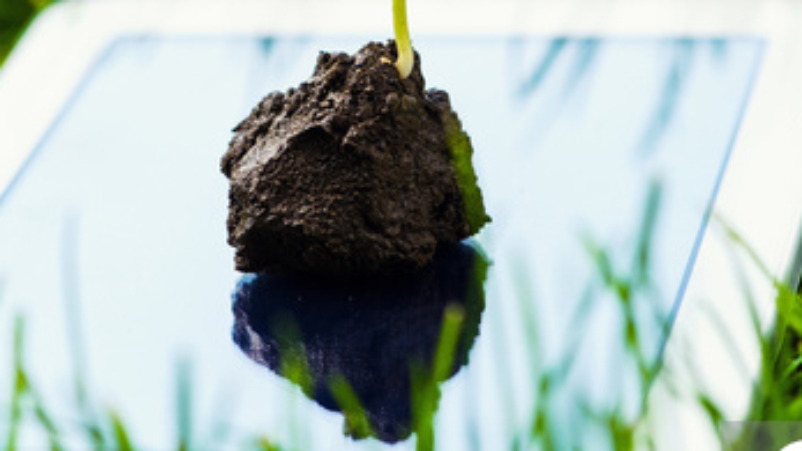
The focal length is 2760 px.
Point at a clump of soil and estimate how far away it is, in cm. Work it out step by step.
Position in the image: (350, 174)
Edge pixels: (227, 209), (468, 139)
Apparent size = √((468 - 227)² + (209 - 139)²) = 251 px
Actual size ≈ 5.1 cm
Distance from the camera = focal length × actual size / apparent size = 2760 × 5.1 / 251 = 56.1 cm
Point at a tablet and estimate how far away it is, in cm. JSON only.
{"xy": [336, 378], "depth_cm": 52.4}
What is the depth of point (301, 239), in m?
0.553
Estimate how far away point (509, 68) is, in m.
0.647
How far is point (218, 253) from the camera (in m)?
0.574
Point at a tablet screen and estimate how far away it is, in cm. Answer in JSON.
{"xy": [225, 375], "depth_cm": 53.0}
